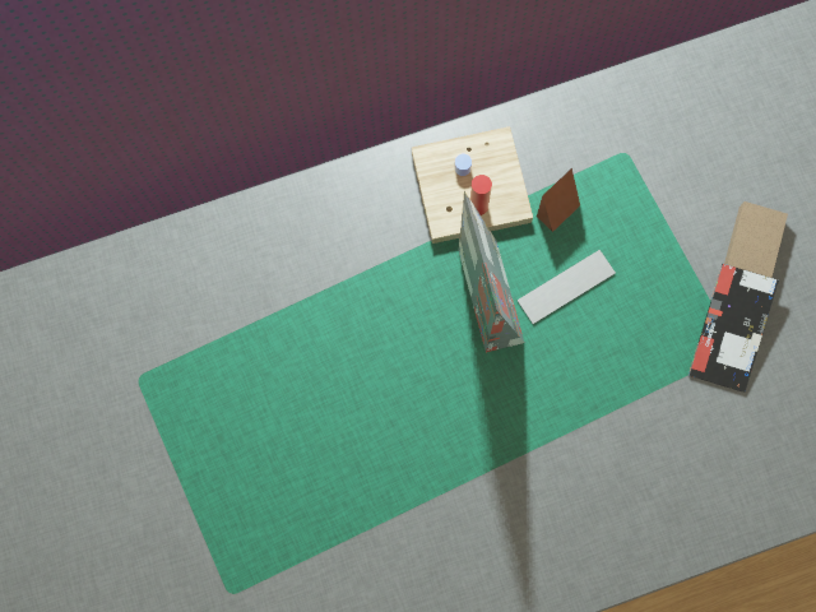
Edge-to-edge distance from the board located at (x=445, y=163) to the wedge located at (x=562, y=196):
0.6 centimetres
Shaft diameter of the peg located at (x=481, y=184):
2.0 centimetres
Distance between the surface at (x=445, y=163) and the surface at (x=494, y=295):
24.8 centimetres
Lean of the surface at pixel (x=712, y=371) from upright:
79 deg
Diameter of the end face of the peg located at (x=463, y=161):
1.8 centimetres
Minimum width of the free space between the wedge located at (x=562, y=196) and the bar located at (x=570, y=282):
4.3 centimetres
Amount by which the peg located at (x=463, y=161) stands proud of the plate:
1.9 centimetres
